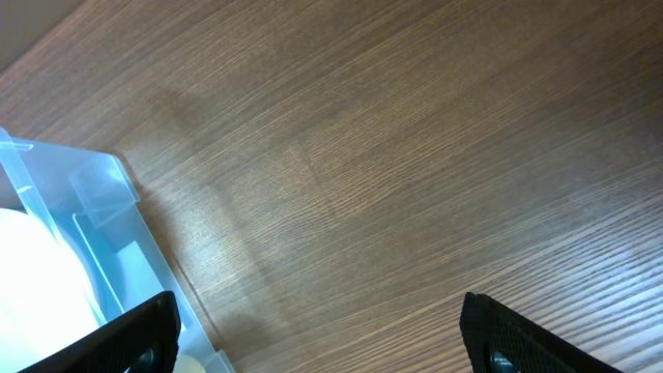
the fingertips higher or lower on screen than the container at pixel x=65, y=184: lower
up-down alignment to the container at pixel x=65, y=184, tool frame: down 0.058 meters
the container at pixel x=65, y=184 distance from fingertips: 0.330 meters
